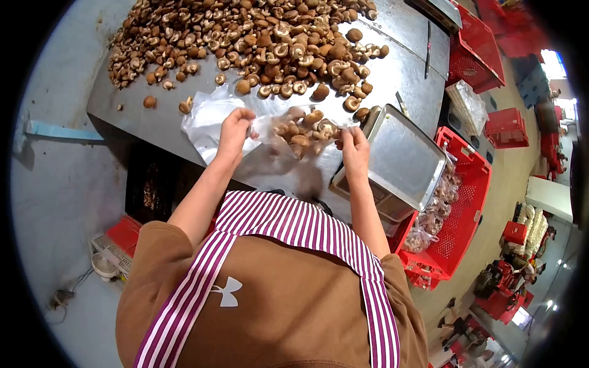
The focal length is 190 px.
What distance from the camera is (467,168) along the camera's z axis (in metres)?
0.73

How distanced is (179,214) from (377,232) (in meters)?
0.42

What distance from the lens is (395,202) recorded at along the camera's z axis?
0.60 m

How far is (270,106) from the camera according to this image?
579 millimetres

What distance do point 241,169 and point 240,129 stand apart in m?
0.26

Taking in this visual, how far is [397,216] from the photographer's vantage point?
632mm

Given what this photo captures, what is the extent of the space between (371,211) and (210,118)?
52.5 centimetres

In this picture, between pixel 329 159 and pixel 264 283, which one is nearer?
pixel 264 283

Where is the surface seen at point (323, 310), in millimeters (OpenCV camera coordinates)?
(26, 136, 168)

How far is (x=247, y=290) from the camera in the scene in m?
0.18

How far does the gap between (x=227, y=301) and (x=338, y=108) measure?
0.61 m

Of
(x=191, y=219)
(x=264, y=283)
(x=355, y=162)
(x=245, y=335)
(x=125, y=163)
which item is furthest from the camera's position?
(x=125, y=163)

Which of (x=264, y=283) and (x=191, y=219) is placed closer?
(x=264, y=283)

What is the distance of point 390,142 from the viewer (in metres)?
0.52

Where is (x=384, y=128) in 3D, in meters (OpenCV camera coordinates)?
(0.260, -0.165, 0.510)

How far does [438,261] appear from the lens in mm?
702

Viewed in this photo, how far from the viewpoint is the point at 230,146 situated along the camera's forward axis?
342 mm

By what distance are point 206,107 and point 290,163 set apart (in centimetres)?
33.7

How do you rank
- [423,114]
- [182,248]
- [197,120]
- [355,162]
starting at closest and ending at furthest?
[182,248] < [355,162] < [197,120] < [423,114]

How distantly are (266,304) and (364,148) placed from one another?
34.9 centimetres

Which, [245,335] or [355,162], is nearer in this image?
[245,335]

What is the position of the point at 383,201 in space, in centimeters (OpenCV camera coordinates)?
(29.2, 6.4, 60.2)

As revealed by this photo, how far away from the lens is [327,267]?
0.739 ft
